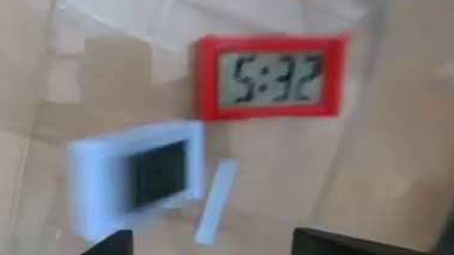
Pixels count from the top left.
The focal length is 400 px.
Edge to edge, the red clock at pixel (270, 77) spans 3.3 centimetres.
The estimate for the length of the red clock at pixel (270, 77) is 6.3 centimetres.
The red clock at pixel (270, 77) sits 16.9 centimetres from the camera.
